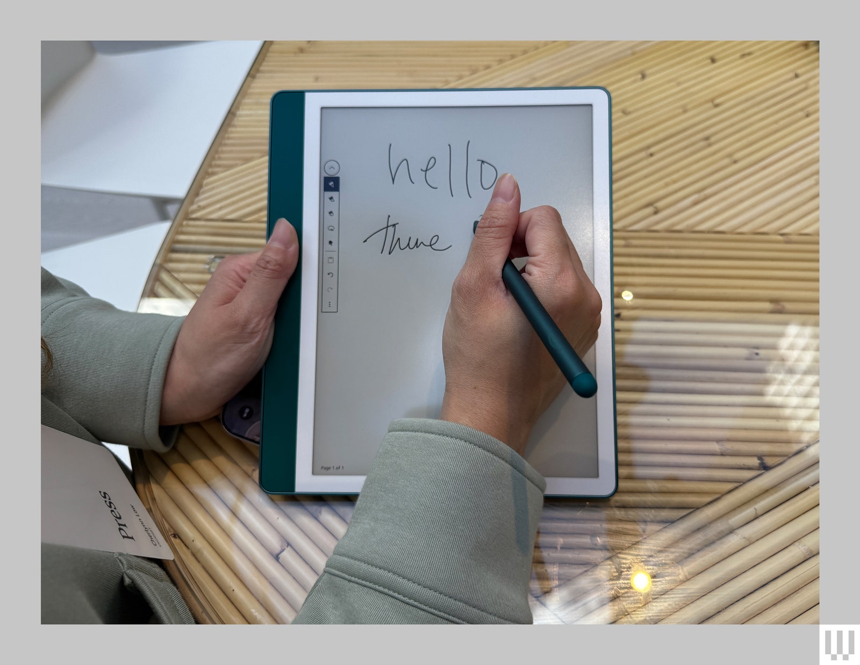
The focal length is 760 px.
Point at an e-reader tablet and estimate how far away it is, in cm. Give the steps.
Location: (408, 266)
Edge pixels: (329, 493), (484, 91)
Size in pixels = sqrt((484 - 329)**2 + (493 - 91)**2) = 431 px
True size ~ 24.7 cm
Distance = focal length * true size / size in pixels = 760 * 24.7 / 431 = 43.6 cm
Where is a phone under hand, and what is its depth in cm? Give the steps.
Location: (244, 411)
Edge pixels: (238, 437), (257, 372)
Size in pixels = sqrt((257 - 238)**2 + (437 - 372)**2) = 68 px
True size ~ 4.0 cm
Distance = focal length * true size / size in pixels = 760 * 4.0 / 68 = 44.7 cm
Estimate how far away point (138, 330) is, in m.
0.447
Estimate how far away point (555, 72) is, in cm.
49.6
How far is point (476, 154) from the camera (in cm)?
44.2
